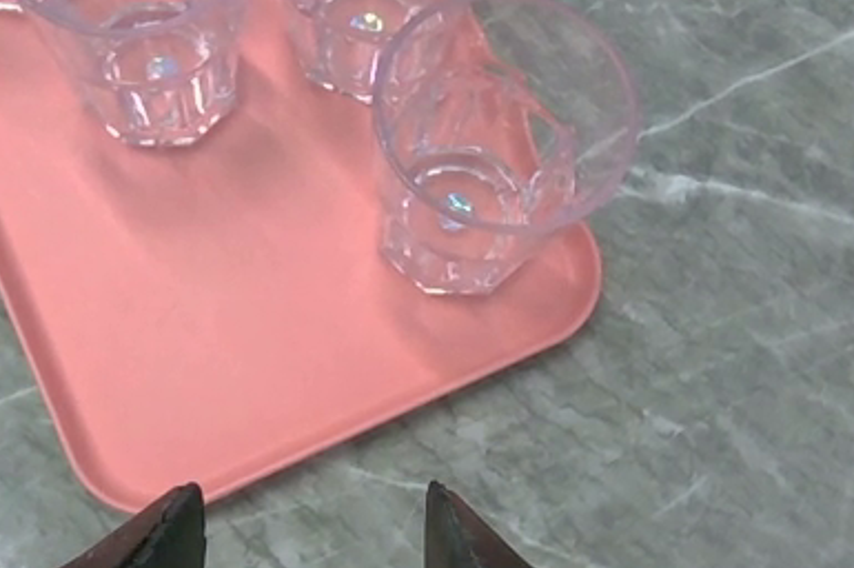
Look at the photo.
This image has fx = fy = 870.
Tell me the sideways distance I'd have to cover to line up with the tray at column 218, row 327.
left: 4.4 cm
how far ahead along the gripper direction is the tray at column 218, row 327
15.9 cm
